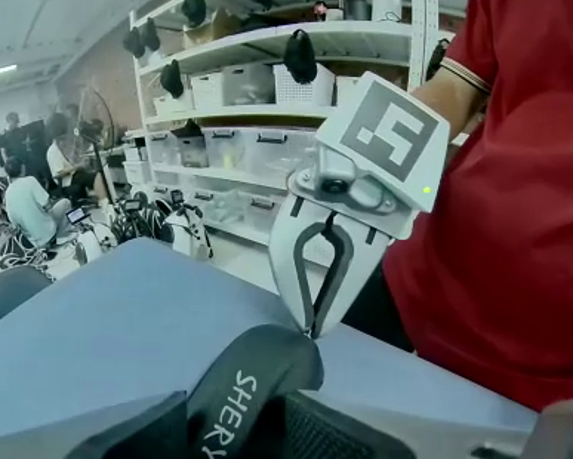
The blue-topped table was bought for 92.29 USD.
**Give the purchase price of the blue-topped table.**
92.29 USD

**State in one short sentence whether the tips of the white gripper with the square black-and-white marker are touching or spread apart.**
The tips are closed together and touching.

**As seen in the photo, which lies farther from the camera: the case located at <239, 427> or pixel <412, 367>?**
pixel <412, 367>

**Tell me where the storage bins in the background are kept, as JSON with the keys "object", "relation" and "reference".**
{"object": "storage bins", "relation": "on", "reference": "white shelves"}

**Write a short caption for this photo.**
Robot gripper over a blue table in a busy workshop

